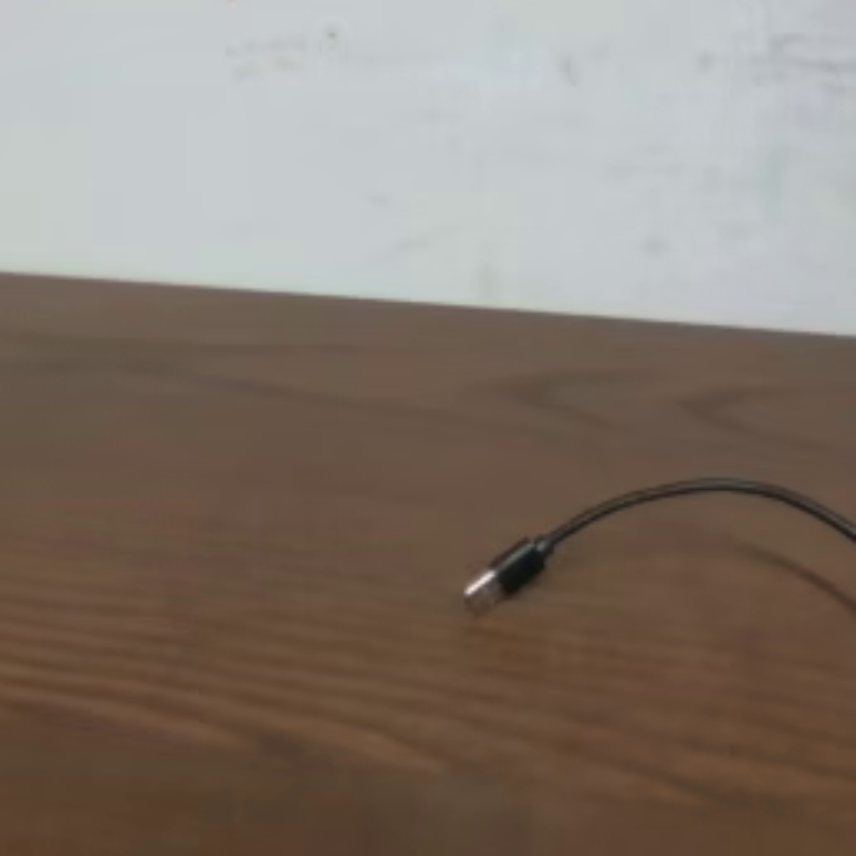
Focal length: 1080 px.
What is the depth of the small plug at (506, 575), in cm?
38.9
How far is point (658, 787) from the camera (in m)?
0.317
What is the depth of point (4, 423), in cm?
49.5
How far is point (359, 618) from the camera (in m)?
0.382
